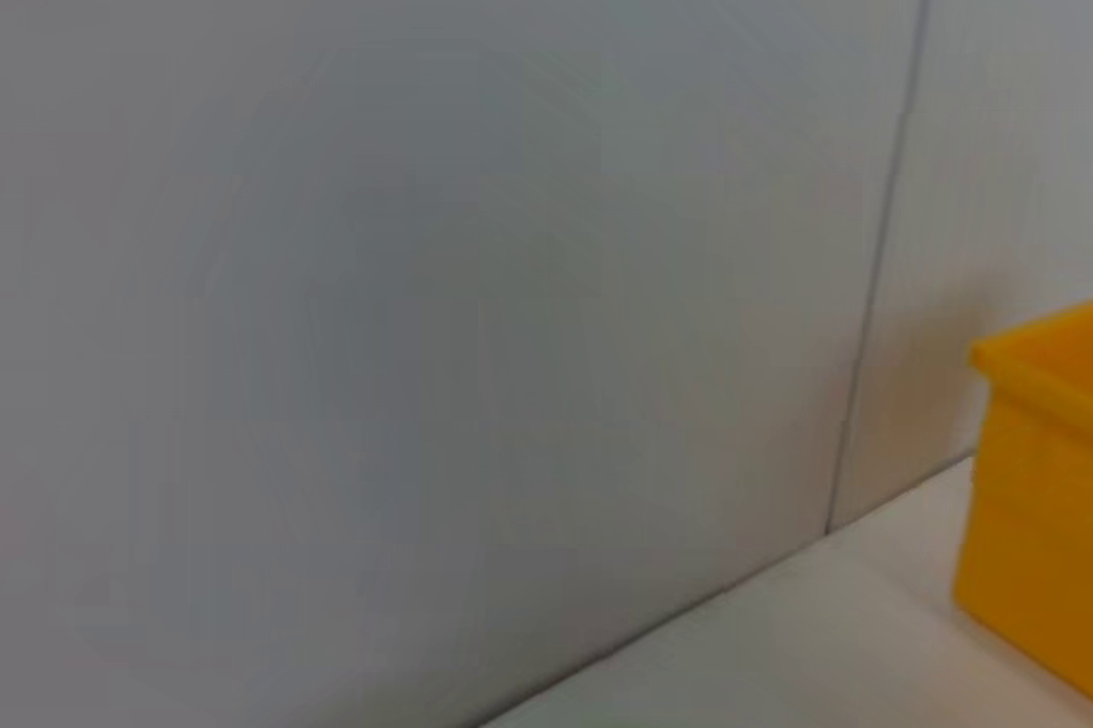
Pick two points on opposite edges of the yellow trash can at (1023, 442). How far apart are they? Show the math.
True size ≈ 12.1 cm
Edges: (1023, 327), (1023, 650)
Size in the image = 650 - 327 = 323 px
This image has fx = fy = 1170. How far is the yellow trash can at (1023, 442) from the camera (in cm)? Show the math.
Distance from the camera = focal length · true size / size in the image = 1170 · 12.1 / 323 = 43.8 cm
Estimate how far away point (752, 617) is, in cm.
46.7
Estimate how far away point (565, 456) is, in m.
0.391
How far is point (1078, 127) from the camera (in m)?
0.521
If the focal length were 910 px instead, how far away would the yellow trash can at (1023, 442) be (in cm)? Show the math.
Distance from the camera = focal length · true size / size in the image = 910 · 12.1 / 323 = 34.1 cm
